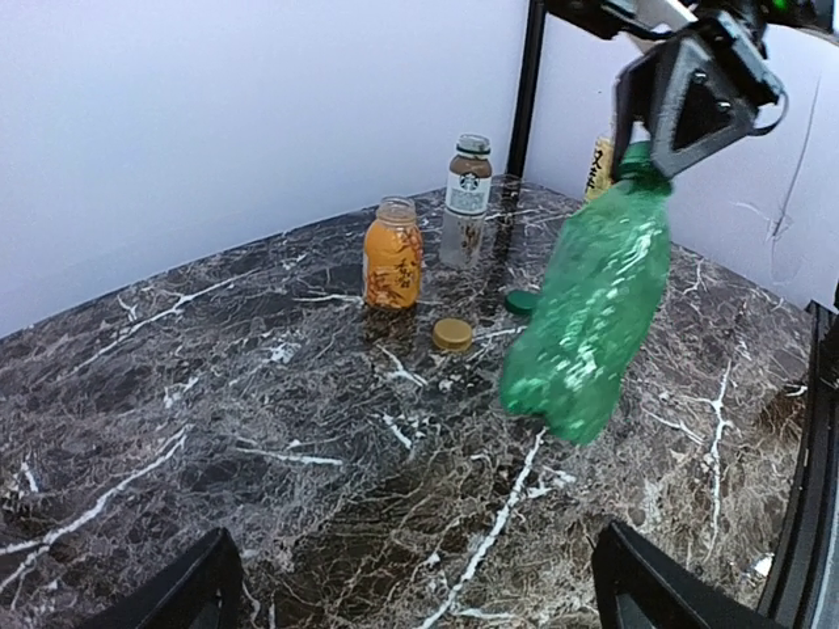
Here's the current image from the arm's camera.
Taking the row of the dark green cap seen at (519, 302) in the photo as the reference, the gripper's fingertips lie below it.
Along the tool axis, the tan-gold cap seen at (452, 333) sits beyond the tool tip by 339mm.
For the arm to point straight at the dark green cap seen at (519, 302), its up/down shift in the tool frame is 104mm down.
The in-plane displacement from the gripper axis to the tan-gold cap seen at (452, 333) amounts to 40mm to the right and 111mm down.
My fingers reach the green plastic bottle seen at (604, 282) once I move 85mm to the right, 24mm up and 116mm forward.
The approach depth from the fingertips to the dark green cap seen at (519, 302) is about 407mm.
